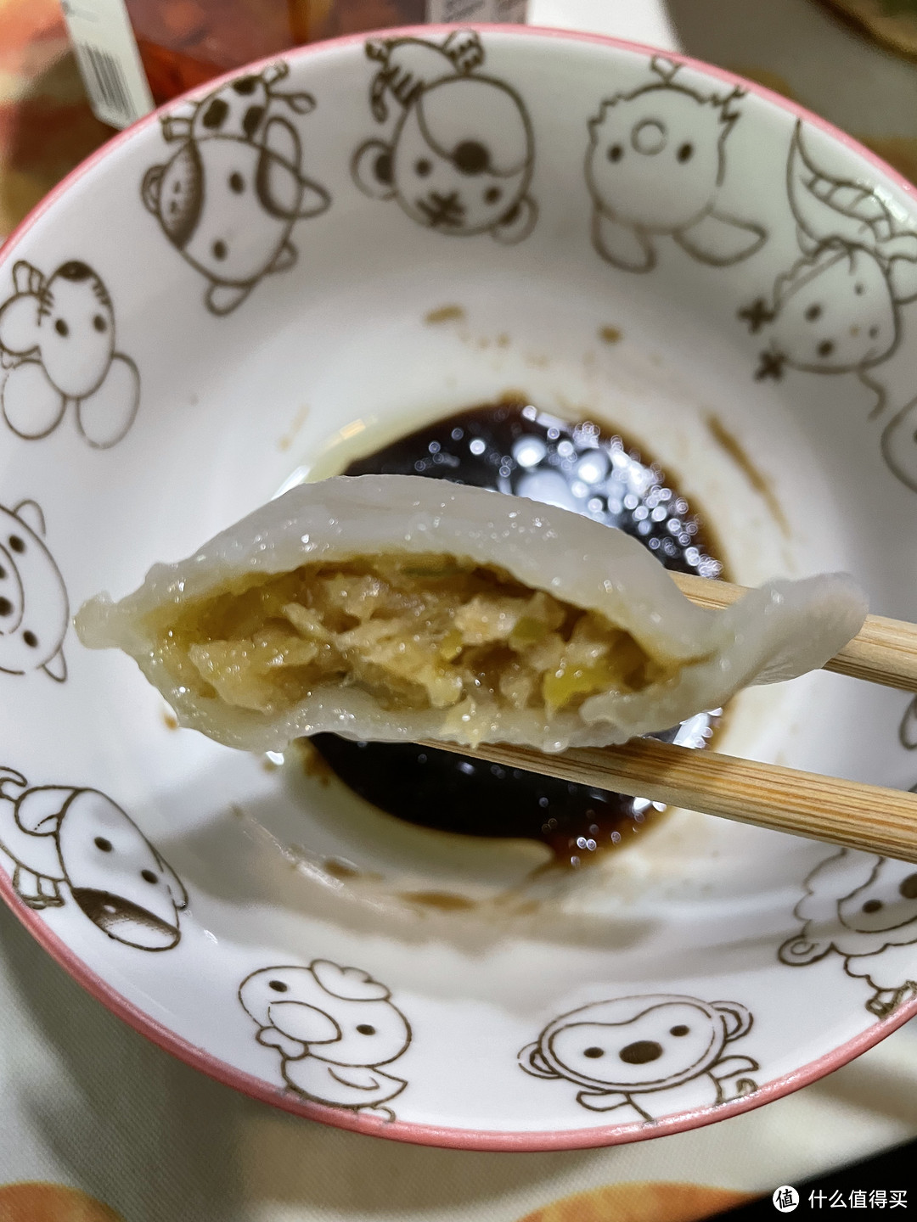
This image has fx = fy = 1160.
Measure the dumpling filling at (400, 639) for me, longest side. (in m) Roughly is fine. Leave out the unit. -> 0.05
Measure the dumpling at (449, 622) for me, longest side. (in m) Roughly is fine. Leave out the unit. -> 0.07
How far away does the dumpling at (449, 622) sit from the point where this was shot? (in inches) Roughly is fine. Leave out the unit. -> 4
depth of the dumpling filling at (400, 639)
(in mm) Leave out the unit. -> 109
